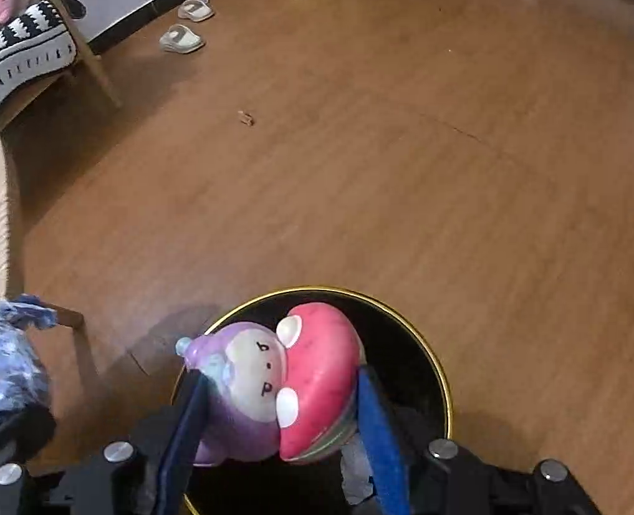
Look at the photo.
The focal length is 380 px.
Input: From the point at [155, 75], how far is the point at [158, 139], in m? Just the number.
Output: 0.433
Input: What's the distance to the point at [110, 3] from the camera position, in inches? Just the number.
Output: 54.7
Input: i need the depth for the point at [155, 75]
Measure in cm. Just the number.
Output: 117.5
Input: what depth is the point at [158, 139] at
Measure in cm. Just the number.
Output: 94.3
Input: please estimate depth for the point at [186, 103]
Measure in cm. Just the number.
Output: 101.9
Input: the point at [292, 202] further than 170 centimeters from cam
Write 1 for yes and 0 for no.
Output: 0
